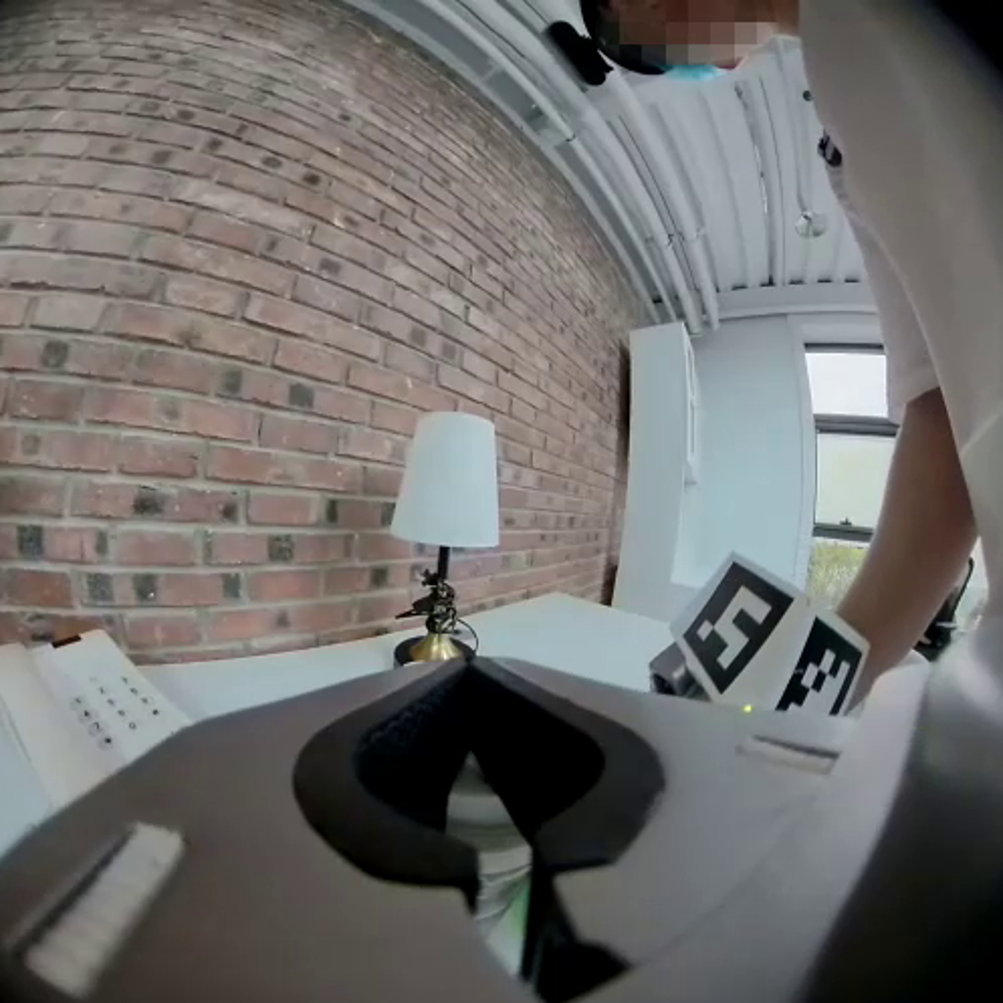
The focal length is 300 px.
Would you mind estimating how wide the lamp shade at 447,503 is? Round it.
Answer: about 12 cm
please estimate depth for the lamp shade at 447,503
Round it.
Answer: about 38 cm
